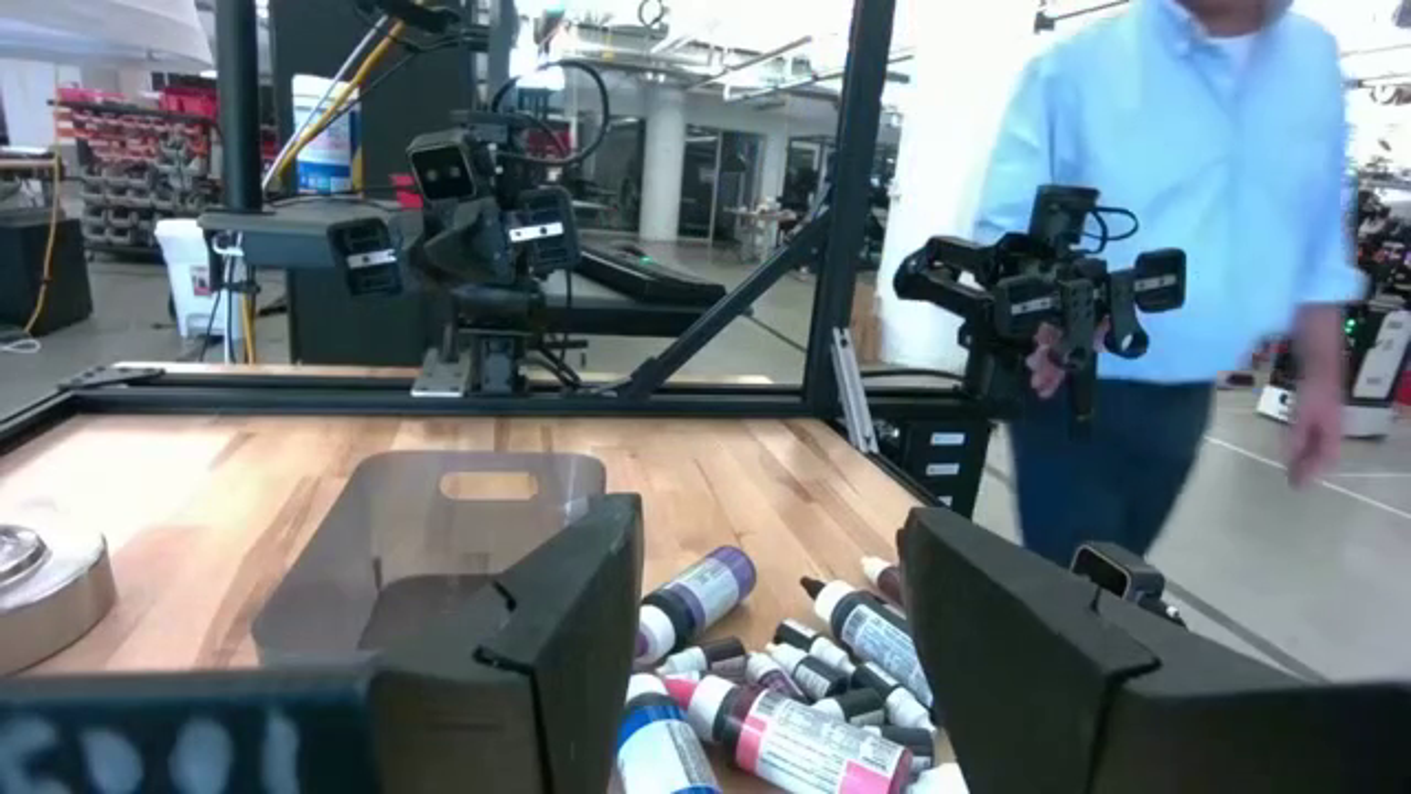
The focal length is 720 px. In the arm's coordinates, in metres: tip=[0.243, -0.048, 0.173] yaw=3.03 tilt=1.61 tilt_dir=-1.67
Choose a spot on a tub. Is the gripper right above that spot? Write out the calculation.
Tub: pixel (475, 541)
Where the gripper would land: below the picture
Offset right in the picture ≈ -0.135 m
Offset up in the picture ≈ 0.275 m
Picture right, in the arm's axes = (cos(yaw), sin(yaw)) = (cos(3.03), sin(3.03)) = (-0.994, 0.111)
Picture up, in the arm's axes = (-sin(yaw), cos(yaw)) = (-0.111, -0.994)
Move = offset right · picture right + offset up · picture up = -0.135 · (-0.994, 0.111) + 0.275 · (-0.111, -0.994) = (0.104, -0.288) m
Target = tip + move = (0.243, -0.048) + (0.104, -0.288) = (0.347, -0.336) m
Distance to move = √(0.104² + (-0.288)²) = 0.306 m
Lined up (within 0.02 m)? 0.306 ≥ 0.02, so no
